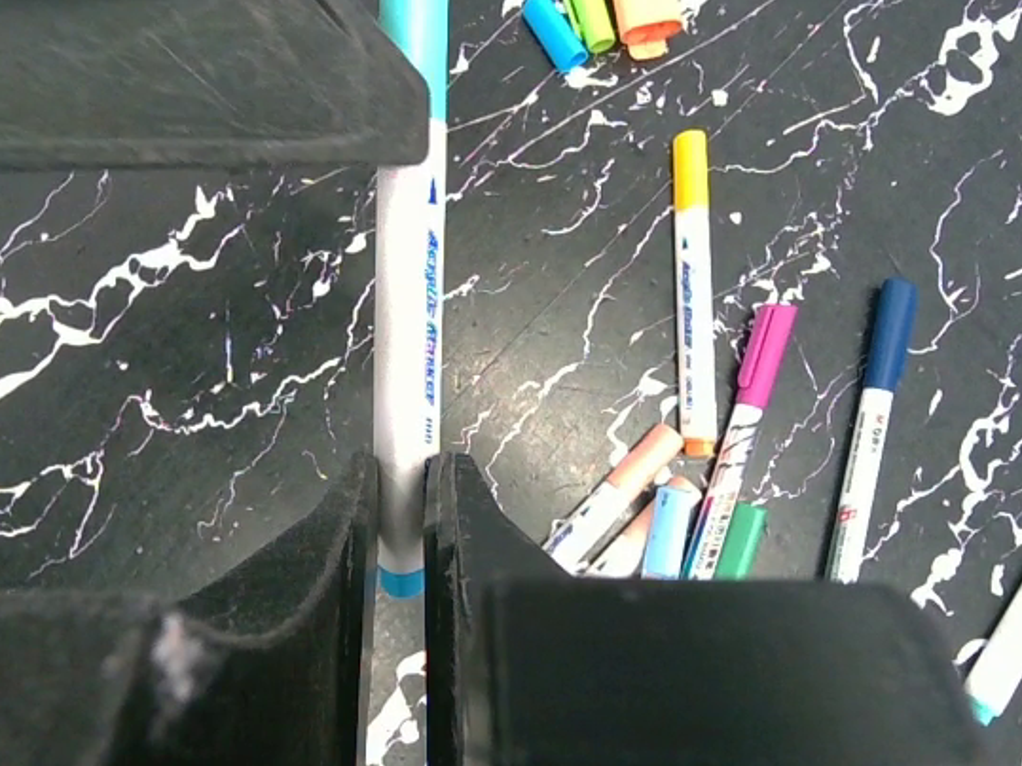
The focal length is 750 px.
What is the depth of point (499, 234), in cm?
28.8
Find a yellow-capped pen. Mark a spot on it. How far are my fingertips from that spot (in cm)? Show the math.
Where the fingertips would meet: pixel (410, 466), depth ≈ 14.9 cm
Yellow-capped pen: pixel (691, 194), depth ≈ 27.8 cm
Forward = object depth − fingertip depth = 27.8 − 14.9 = 12.9 cm
Right of the fingertips ≈ 9.8 cm
Down from the fingertips ≈ -8.7 cm
Total distance = √(forward² + right² + down²) = √(12.9² + 9.8² + (-8.7)²) = 18.4 cm
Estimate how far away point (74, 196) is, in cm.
29.2
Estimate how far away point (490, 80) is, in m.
0.293
